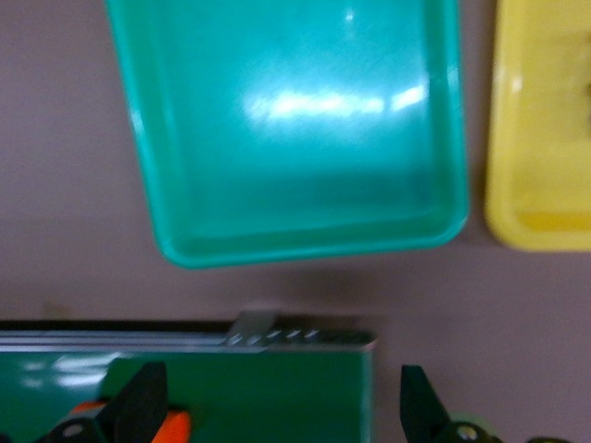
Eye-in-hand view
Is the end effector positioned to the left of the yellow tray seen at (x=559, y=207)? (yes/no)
yes
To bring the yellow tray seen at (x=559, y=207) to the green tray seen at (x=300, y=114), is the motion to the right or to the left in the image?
left
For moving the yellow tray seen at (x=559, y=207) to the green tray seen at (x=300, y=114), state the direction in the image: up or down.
up
